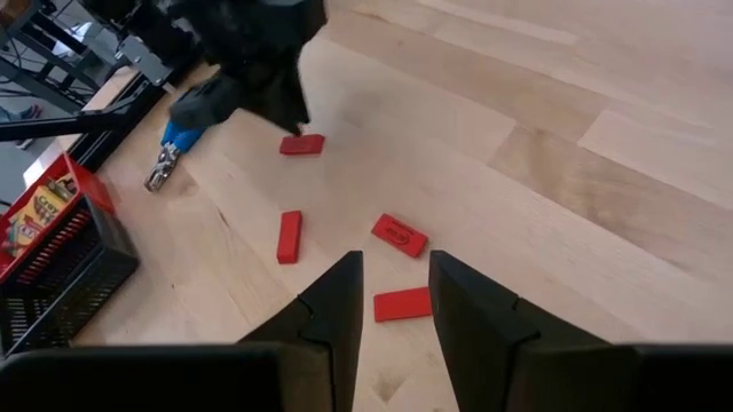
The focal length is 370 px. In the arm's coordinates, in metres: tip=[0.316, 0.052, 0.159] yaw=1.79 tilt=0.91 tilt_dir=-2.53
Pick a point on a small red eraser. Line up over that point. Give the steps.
Small red eraser: pixel (391, 229)
Where the gripper would land: (494, 335)
Offset right in the image ≈ -0.069 m
Offset up in the image ≈ 0.087 m
Image right, in the arm's axes = (cos(yaw), sin(yaw)) = (cos(1.79), sin(1.79)) = (-0.217, 0.976)
Image up, in the arm's axes = (-sin(yaw), cos(yaw)) = (-0.976, -0.217)
Move = offset right · image right + offset up · image up = -0.069 · (-0.217, 0.976) + 0.087 · (-0.976, -0.217) = (-0.070, -0.086) m
Goal = tip + move = (0.316, 0.052) + (-0.070, -0.086) = (0.246, -0.034) m
Length of the move = √((-0.070)² + (-0.086)²) = 0.111 m
Lined up already (within 0.02 m)? 0.111 ≥ 0.02, so no
